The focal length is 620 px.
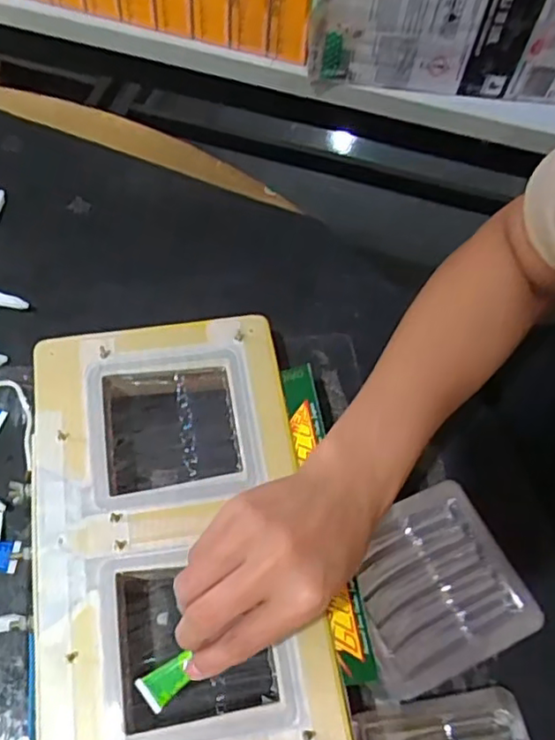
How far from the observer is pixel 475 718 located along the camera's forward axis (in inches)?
14.27

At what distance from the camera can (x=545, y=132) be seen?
60.8cm

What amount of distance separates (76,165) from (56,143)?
38mm

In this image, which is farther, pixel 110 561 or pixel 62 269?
pixel 62 269

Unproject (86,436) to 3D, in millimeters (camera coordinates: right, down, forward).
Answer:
(-126, 44, 400)

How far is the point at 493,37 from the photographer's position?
21.85 inches

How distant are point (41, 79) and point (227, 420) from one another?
561 mm

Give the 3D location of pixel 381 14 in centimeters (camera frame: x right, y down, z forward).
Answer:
(8.6, -29.7, 54.4)

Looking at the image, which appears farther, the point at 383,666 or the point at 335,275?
the point at 335,275

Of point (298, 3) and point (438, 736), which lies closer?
point (438, 736)

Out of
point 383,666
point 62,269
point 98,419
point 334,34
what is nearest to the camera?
point 383,666

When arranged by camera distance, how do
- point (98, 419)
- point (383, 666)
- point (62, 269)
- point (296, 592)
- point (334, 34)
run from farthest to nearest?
point (334, 34)
point (62, 269)
point (98, 419)
point (383, 666)
point (296, 592)

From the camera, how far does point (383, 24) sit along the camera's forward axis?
552 millimetres

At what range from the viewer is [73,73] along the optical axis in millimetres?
716

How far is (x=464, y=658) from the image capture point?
358 millimetres

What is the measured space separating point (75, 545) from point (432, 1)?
508mm

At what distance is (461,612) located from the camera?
0.381 metres

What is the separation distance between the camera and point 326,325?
497 mm

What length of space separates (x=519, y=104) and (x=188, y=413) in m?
0.440

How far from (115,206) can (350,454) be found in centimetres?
32.6

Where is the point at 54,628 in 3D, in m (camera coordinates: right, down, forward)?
(-0.129, 0.149, 0.342)

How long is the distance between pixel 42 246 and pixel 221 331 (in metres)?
0.190

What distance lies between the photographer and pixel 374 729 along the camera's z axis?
34.8 cm
